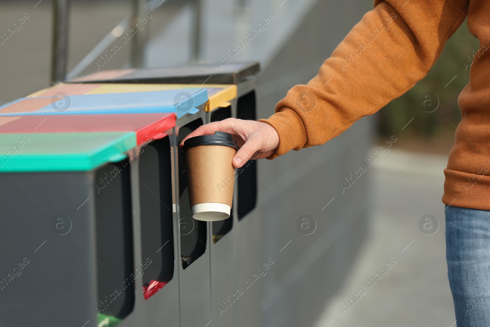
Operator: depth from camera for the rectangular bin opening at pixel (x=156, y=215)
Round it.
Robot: around 132 centimeters
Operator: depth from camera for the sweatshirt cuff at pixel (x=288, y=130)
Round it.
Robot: around 137 centimeters
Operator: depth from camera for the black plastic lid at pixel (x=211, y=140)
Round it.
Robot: around 128 centimeters
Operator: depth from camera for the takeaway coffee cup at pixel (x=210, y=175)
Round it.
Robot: around 128 centimeters
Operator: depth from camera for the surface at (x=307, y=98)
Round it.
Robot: around 138 centimeters
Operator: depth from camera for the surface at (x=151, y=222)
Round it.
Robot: around 132 centimeters
